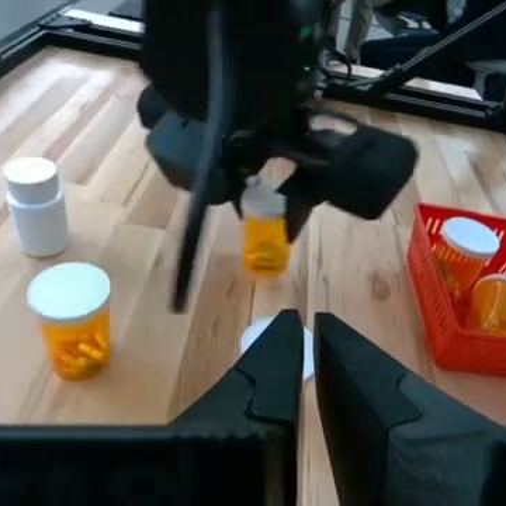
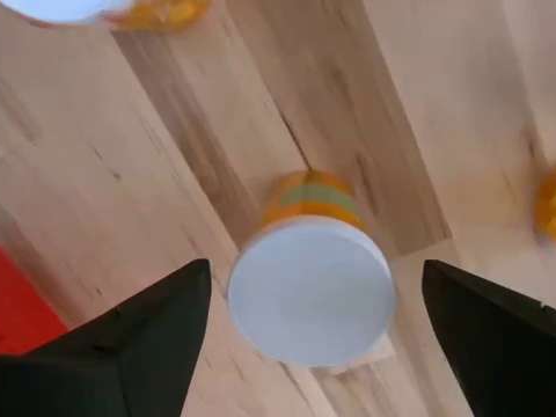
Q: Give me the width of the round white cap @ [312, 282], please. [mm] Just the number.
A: 44
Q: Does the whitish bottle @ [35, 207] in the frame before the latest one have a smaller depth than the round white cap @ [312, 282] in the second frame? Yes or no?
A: no
